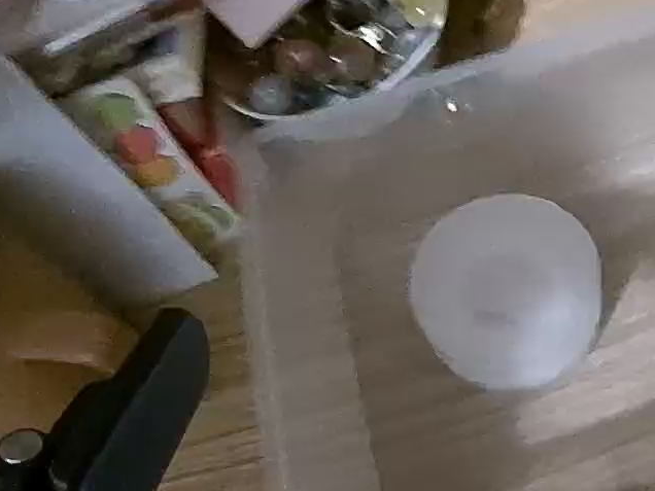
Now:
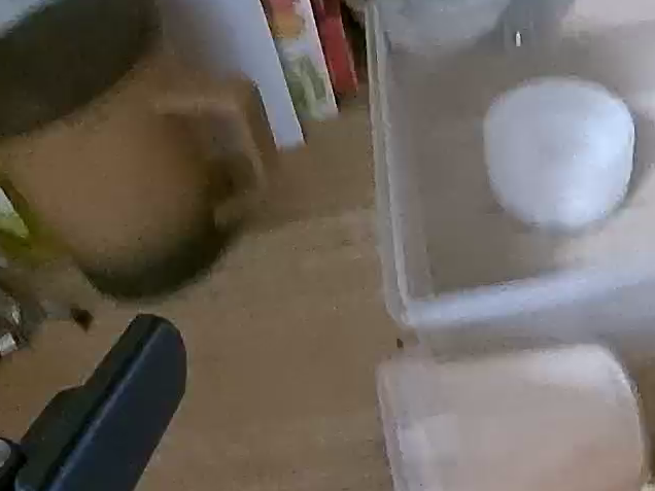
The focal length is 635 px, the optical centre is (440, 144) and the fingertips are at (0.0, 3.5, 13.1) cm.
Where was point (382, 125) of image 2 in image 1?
[262, 352]
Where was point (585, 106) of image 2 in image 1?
[532, 235]
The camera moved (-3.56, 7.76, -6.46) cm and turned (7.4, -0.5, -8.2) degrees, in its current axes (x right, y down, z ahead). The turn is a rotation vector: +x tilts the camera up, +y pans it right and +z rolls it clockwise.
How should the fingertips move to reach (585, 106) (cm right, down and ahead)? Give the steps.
Same point in image 1: (532, 235)
Lens distortion: small
Without the rotation = (532, 235) rotated by (-7.4, 0.5, 8.2) degrees = (520, 334)
Disparity in y = 334 - 106 = 228 px
Pixels from centre = 334 - 144 = 190 px
Depth = (focal length × move down - pixels from centre × move ahead) / disparity = (635 × 7.76 - 190 × (-6.46)) / 228 = (4927.6 - (-1227.4)) / 228 = 6155 / 228 = 27.0 cm
Right of the camera = (x - centre x) × depth / focal length = (585 - 440) × 27.0 / 635 = 6.2 cm
Down from the camera = (y - centre y) × depth / focal length = (106 - 144) × 27.0 / 635 = -1.6 cm
Offset = (right, down, depth) - fingertips = (6.2, -1.6, 27.0) - (0.0, 3.5, 13.1) = (6.2, -5.1, 13.9) cm
Would closing now pinch that exact spot? no
